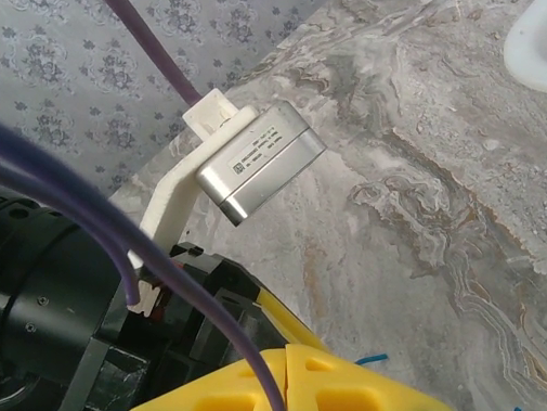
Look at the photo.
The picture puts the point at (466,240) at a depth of 27.1 cm.
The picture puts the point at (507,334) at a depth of 22.7 cm.
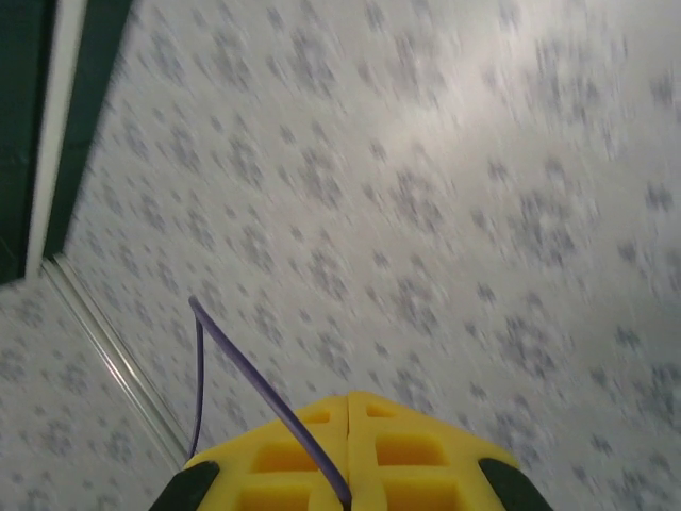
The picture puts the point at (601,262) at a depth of 24.7 cm.
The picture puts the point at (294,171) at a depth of 35.7 cm.
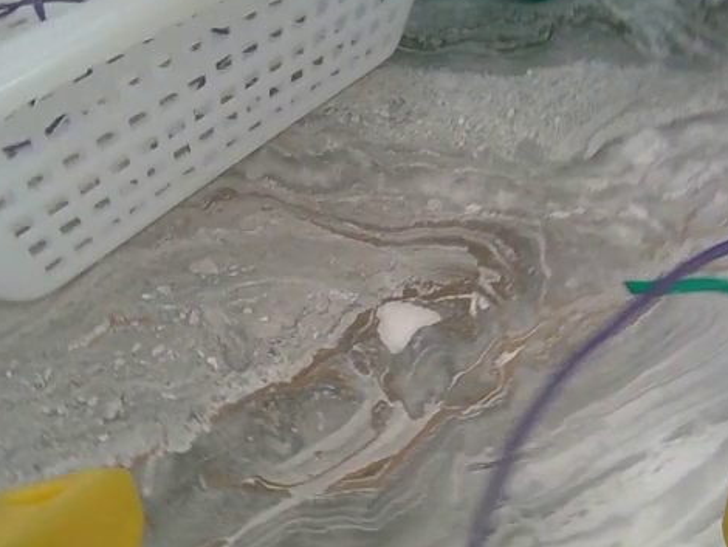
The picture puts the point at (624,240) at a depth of 22.2 cm.
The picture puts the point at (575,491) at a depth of 17.5 cm.
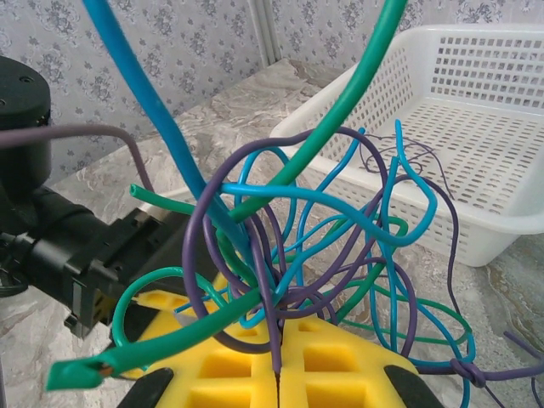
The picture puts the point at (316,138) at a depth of 6.7 cm.
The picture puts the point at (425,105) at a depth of 51.3 cm.
